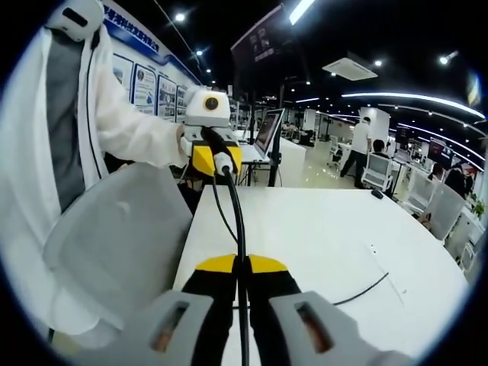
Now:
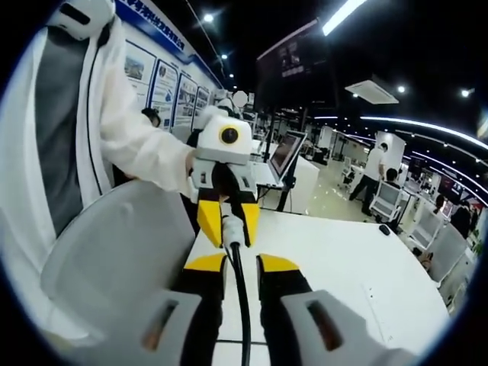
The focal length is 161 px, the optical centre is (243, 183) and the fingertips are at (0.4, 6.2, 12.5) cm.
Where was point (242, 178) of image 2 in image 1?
[225, 135]
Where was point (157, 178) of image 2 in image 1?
[151, 159]
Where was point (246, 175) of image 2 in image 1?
[228, 133]
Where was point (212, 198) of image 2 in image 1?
[204, 144]
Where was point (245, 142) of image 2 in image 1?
[224, 109]
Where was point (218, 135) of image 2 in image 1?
[202, 104]
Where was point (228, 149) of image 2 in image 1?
[211, 115]
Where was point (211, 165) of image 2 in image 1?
[199, 129]
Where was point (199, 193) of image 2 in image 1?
[192, 144]
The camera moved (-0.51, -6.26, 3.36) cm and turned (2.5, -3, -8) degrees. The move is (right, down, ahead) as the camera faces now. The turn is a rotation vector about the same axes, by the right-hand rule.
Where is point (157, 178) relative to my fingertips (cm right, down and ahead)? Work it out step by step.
In image 1: (151, 159)
Lens distortion: too large to triangulate
Depth: about 29.4 cm
Right of the camera: about -17.4 cm
Down from the camera: about -1.0 cm
Offset = (right, down, depth) - fingertips = (-17.4, -1.0, 29.4) - (0.4, 6.2, 12.5) = (-17.8, -7.2, 16.9) cm
Between the fingers? no
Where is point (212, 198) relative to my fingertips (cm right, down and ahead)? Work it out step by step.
In image 1: (204, 144)
Lens distortion: small
Without the rotation = (204, 144) rotated by (-2.5, 3, 8) degrees = (218, 147)
Parallax in y = 147 - 198 = -51 px
Pixels from centre = 147 - 183 = -36 px
Depth = (focal length * move down - pixels from centre * move ahead) / parallax = (161 * (-6.26) - (-36) * 3.36) / (-51) = (-1007.86 - (-120.96)) / (-51) = -886.9 / (-51) = 17.4 cm
Right of the camera = (x - centre x) * depth / focal length = (212 - 243) * 17.4 / 161 = -3.4 cm
Down from the camera = (y - centre y) * depth / focal length = (198 - 183) * 17.4 / 161 = 1.6 cm
Offset = (right, down, depth) - fingertips = (-3.4, 1.6, 17.4) - (0.4, 6.2, 12.5) = (-3.8, -4.6, 4.9) cm
Between the fingers? no
